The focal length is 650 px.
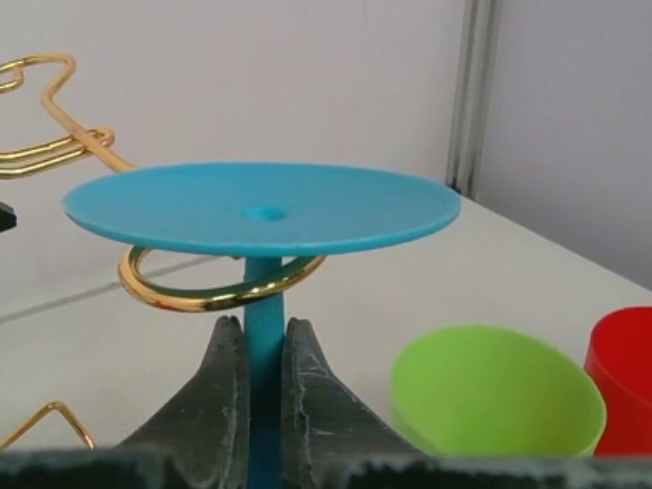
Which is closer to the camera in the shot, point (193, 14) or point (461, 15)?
point (193, 14)

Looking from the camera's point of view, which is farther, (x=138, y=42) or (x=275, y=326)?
(x=138, y=42)

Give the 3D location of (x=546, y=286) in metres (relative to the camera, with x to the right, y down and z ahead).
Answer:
(0.212, 0.041, 0.642)

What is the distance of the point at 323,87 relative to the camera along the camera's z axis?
0.701m

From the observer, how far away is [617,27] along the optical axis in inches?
25.74

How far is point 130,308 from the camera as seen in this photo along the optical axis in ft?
1.962

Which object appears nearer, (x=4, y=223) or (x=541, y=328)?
(x=4, y=223)

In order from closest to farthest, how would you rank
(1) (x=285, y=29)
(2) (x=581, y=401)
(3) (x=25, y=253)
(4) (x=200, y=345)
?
(2) (x=581, y=401), (4) (x=200, y=345), (3) (x=25, y=253), (1) (x=285, y=29)

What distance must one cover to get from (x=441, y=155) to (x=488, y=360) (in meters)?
0.577

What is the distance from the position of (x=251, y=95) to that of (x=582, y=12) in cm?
34.7

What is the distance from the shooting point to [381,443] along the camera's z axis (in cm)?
8.1

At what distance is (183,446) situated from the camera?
0.079 m

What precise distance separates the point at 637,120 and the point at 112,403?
0.561 m

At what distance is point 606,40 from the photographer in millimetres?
667

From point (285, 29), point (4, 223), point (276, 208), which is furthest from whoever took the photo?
point (285, 29)

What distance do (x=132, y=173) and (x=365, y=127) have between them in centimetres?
62.9

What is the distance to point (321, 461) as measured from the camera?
2.88 inches

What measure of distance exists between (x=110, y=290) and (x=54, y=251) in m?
0.065

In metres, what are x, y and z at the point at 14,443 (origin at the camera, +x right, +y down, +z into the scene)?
(-0.224, 0.143, 0.445)

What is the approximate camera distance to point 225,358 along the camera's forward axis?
0.116 meters

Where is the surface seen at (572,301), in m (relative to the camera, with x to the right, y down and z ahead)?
(0.229, 0.054, 0.619)

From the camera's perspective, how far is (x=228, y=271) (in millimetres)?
659

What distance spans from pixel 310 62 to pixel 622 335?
1.516 feet
